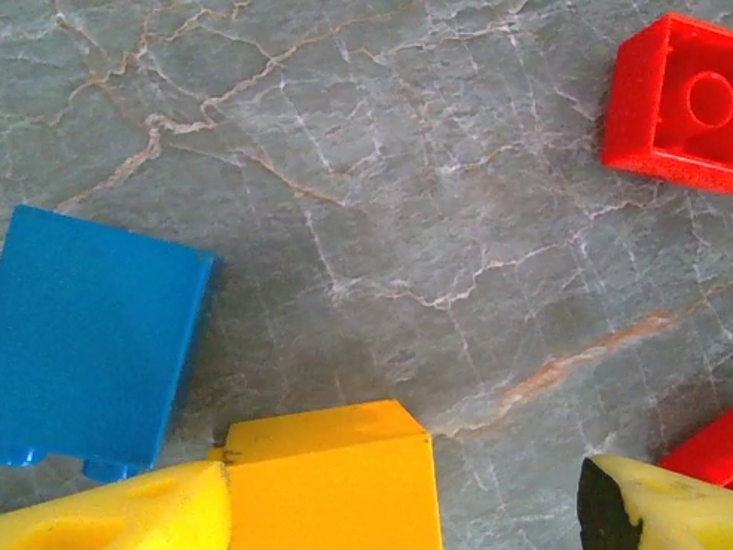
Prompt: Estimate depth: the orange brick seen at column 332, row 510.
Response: 10.4 centimeters or so.

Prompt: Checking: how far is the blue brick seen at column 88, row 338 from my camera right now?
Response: It's about 9.8 centimeters away.

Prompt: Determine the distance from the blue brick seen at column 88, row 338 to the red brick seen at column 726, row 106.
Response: Best guess: 14.1 centimeters.

